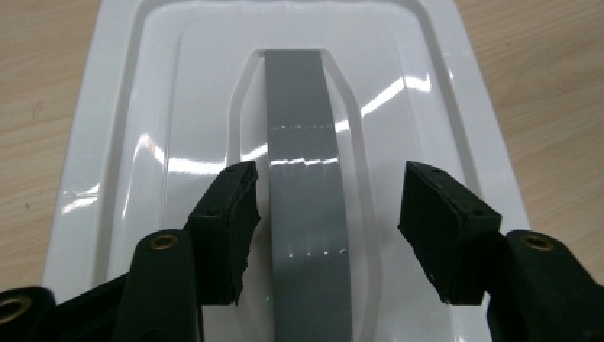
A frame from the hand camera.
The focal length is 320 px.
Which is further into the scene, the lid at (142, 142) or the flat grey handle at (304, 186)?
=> The lid.
